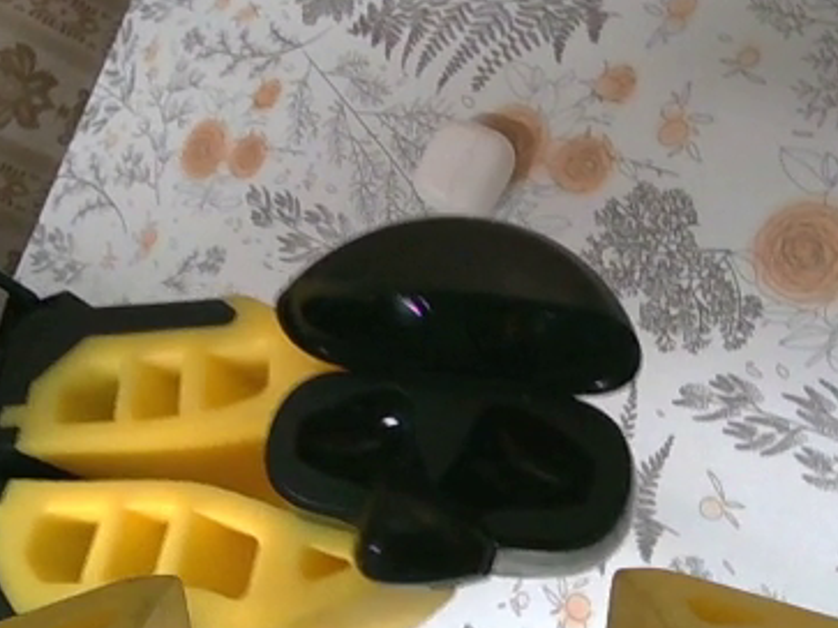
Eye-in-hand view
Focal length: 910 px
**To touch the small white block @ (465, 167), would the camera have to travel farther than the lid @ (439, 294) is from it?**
yes

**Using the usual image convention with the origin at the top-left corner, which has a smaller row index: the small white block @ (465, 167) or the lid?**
the small white block

